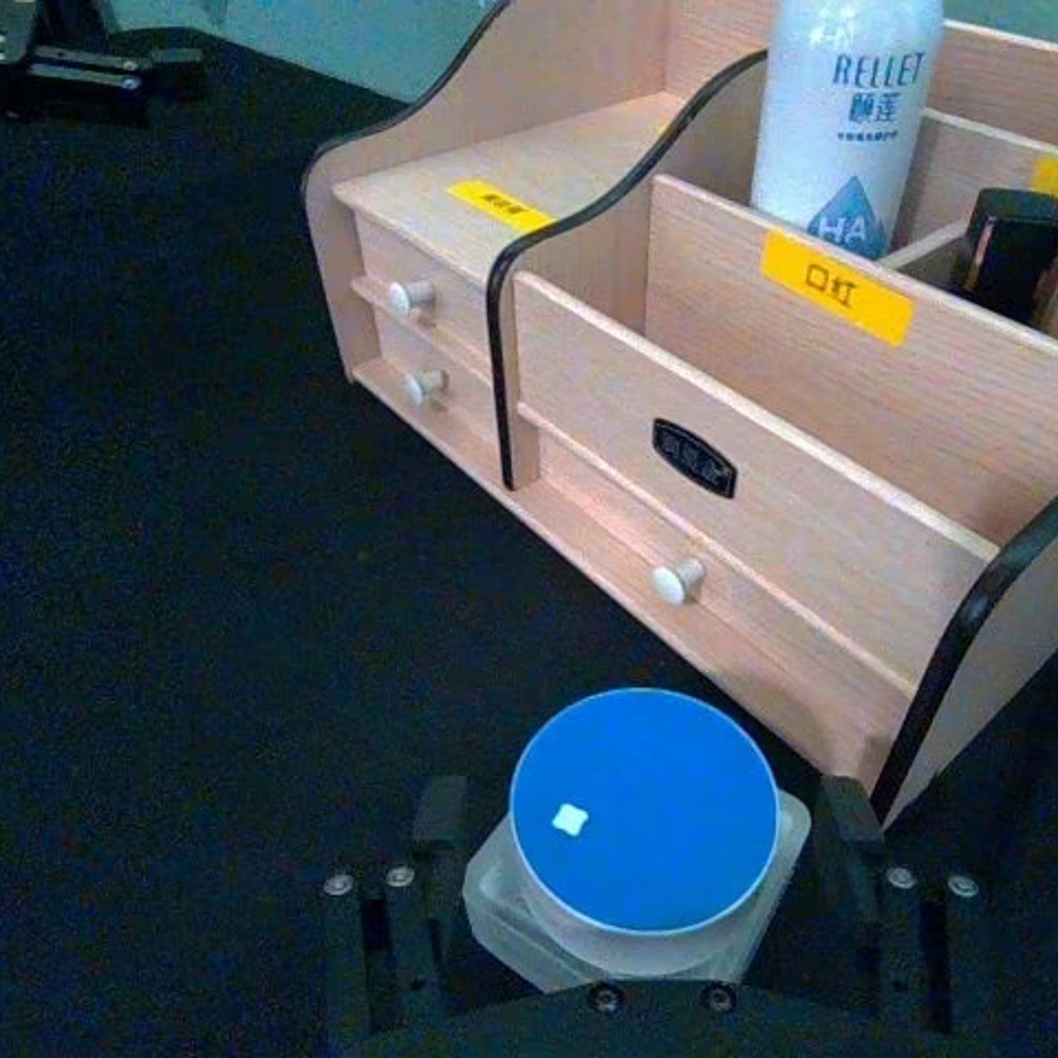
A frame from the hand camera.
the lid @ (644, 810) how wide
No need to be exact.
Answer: about 5 cm
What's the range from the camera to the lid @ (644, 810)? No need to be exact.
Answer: about 17 cm
